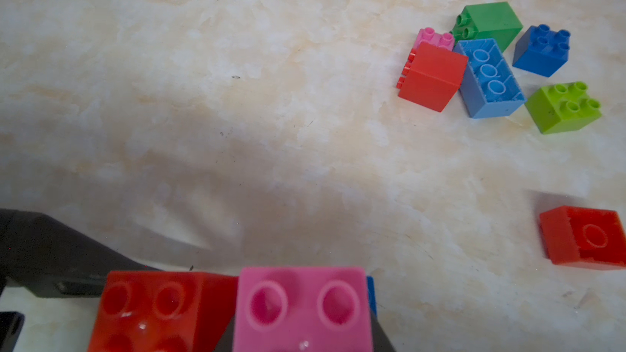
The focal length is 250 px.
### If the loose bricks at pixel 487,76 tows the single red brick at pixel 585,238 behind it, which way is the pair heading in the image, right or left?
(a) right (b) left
(b)

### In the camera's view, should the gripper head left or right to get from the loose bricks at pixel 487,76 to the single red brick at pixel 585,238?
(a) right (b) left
(a)

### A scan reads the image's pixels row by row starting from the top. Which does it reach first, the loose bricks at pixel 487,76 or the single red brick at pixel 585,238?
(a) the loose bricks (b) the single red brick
(a)

